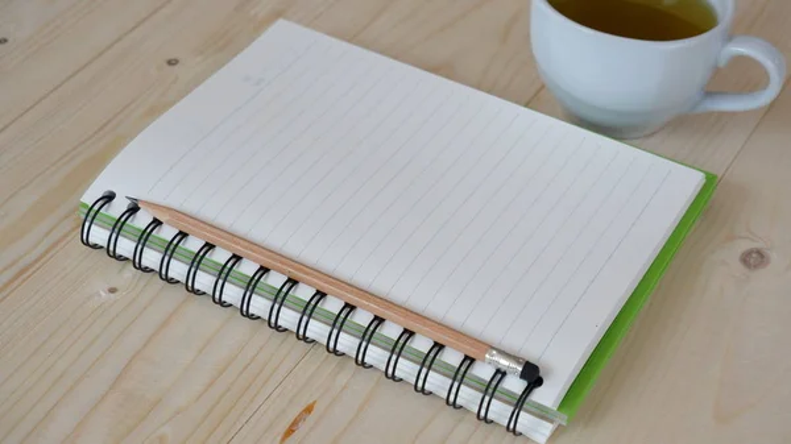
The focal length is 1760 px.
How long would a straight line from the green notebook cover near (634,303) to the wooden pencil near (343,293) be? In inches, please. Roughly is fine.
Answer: 4
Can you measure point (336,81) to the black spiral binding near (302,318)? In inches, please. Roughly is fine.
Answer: 6
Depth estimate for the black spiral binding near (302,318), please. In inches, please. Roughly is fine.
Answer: 27
